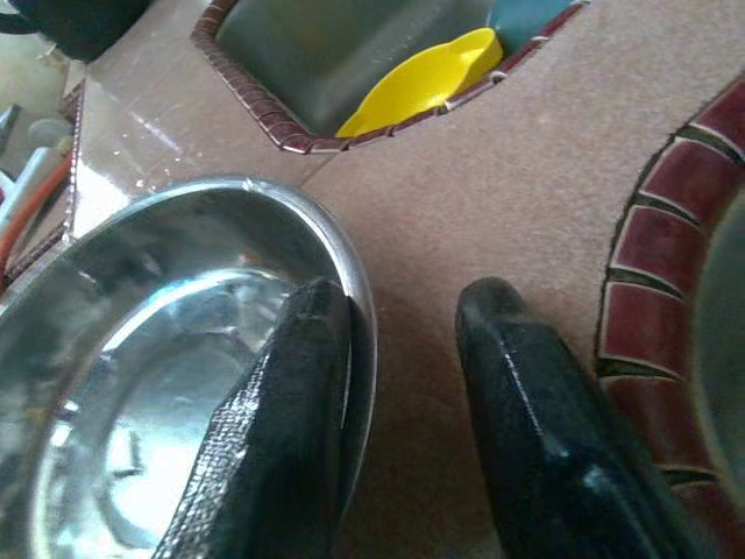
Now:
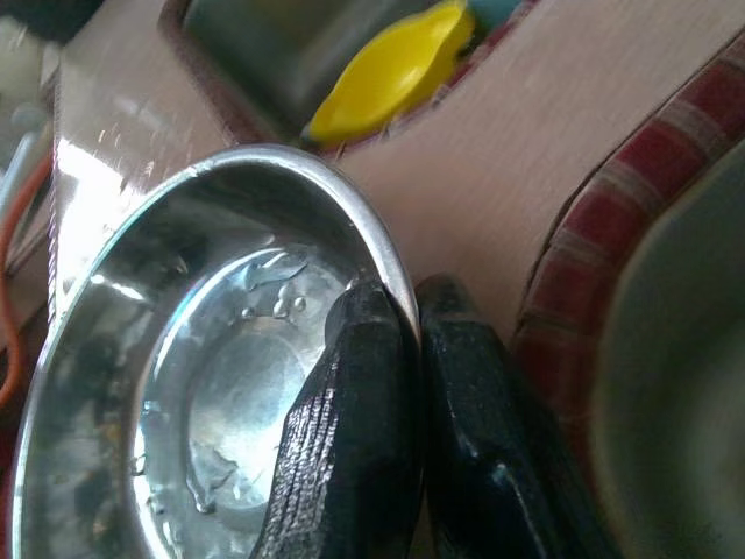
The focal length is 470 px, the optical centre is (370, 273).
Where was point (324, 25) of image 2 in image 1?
[349, 54]
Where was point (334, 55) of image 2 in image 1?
[357, 83]
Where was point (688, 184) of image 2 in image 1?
out of view
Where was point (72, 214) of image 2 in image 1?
[89, 212]
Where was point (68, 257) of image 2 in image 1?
hidden
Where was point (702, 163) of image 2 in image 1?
out of view
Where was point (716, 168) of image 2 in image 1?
out of view
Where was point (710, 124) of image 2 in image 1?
out of view
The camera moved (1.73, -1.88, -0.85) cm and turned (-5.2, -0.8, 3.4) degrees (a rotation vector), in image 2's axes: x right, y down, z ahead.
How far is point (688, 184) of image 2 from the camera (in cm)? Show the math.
Match in image 1: out of view, so can't triangulate
Estimated depth ≈ 10.5 cm
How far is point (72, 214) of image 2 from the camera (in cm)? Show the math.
Match in image 1: (89, 212)
Lens distortion: small
Corrected for the turn = (89, 212) rotated by (5.2, 0.8, -3.4) degrees = (89, 186)
Disparity in y = 186 − 214 = -28 px
Pixels from centre = 186 − 273 = -87 px
Depth = (focal length × move down − pixels from centre × move ahead) ÷ disparity = (470 × (-1.88) − (-87) × (-0.85)) ÷ (-28) = (-883.6 − 73.95) ÷ (-28) = -957.55 ÷ (-28) = 34.2 cm
